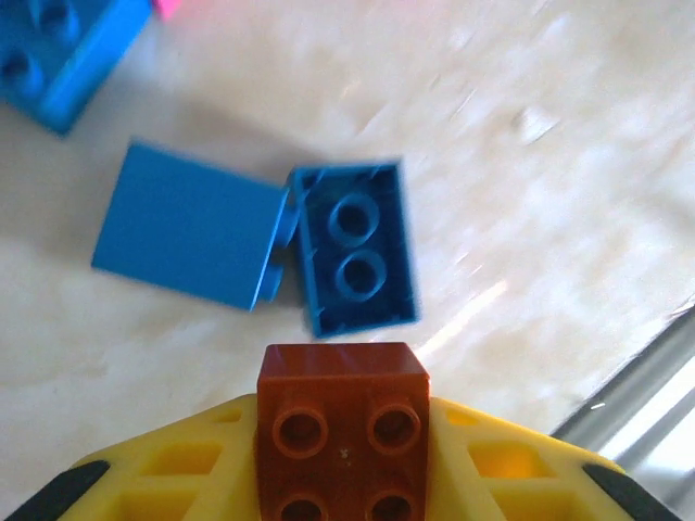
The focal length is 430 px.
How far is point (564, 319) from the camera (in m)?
0.163
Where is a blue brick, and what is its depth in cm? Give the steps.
Location: (351, 230)
Edge pixels: (342, 165), (363, 329)
Size in the image = √((363 − 342)² + (329 − 165)²) = 165 px
Actual size ≈ 4.7 cm
Depth = focal length × actual size ÷ size in the image = 430 × 4.7 ÷ 165 = 12.2 cm
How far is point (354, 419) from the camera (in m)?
0.079
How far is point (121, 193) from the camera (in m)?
0.098
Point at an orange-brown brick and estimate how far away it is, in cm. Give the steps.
Location: (343, 407)
Edge pixels: (257, 431), (427, 431)
Size in the image = 427 − 257 = 170 px
Actual size ≈ 3.1 cm
Depth = focal length × actual size ÷ size in the image = 430 × 3.1 ÷ 170 = 7.8 cm
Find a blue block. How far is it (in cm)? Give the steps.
Location: (193, 228)
Edge pixels: (110, 203), (269, 251)
Size in the image = √((269 − 110)² + (251 − 203)²) = 166 px
Actual size ≈ 3.8 cm
Depth = focal length × actual size ÷ size in the image = 430 × 3.8 ÷ 166 = 9.8 cm
